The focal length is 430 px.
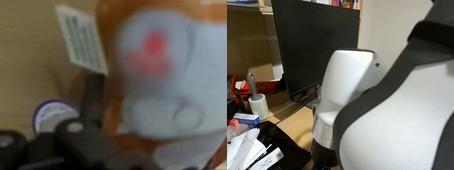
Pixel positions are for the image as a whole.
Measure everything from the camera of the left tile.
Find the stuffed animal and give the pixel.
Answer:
(198, 74)

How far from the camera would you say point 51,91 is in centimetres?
24.5

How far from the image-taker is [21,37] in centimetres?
22.5

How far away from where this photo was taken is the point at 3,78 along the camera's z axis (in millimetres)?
235

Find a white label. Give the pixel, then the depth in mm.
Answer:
(81,37), 225 mm

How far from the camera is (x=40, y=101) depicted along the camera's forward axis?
0.247 m

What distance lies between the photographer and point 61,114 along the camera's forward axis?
0.755ft

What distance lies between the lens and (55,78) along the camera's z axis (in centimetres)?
24.2

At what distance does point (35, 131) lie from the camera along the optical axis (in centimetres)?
24.8

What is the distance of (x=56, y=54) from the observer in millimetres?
234
